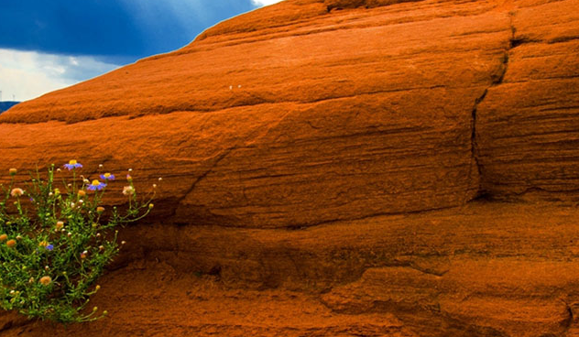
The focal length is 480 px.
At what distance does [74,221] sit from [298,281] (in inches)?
81.7

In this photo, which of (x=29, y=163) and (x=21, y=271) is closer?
(x=21, y=271)

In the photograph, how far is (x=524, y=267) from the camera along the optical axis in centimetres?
397

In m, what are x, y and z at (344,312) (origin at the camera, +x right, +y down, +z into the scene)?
(0.49, 1.28, 4.26)

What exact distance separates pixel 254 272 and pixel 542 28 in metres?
3.46

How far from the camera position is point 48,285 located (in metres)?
3.78

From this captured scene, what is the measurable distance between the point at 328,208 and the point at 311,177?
1.05ft

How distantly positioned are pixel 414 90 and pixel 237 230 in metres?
2.06

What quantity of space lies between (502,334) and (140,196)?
132 inches

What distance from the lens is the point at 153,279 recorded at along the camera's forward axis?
4.73m

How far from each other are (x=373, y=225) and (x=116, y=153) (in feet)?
8.23

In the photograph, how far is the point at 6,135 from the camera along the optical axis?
512 centimetres

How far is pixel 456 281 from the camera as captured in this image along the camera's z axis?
159 inches

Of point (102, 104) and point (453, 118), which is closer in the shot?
point (453, 118)

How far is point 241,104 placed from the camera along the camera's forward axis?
4.58m

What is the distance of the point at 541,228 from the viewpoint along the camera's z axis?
13.4ft

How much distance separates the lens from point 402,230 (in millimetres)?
4241

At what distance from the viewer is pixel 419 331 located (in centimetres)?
407

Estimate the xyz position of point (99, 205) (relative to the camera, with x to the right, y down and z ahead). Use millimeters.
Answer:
(-1849, 361, 4647)

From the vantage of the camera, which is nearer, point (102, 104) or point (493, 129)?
point (493, 129)

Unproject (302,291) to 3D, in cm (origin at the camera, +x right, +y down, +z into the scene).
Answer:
(12, 114, 445)
